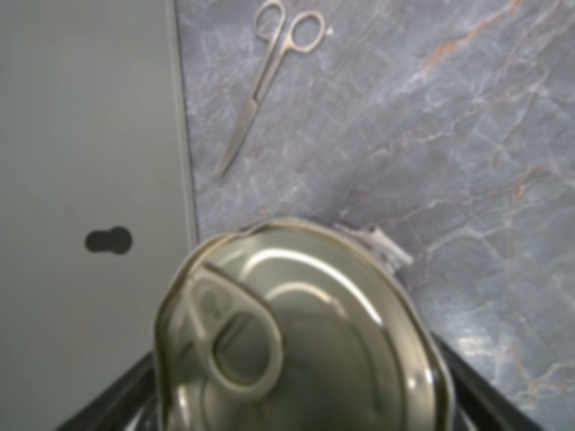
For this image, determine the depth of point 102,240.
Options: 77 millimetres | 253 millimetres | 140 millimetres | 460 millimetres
140 millimetres
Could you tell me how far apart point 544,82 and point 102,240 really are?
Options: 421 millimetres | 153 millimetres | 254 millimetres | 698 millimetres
254 millimetres
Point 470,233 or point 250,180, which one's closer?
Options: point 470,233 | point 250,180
point 470,233
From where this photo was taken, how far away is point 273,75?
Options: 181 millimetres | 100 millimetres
181 millimetres
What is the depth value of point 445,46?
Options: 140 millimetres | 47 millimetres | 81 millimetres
140 millimetres
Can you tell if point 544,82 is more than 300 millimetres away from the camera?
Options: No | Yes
No
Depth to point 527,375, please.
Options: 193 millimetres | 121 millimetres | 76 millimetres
121 millimetres
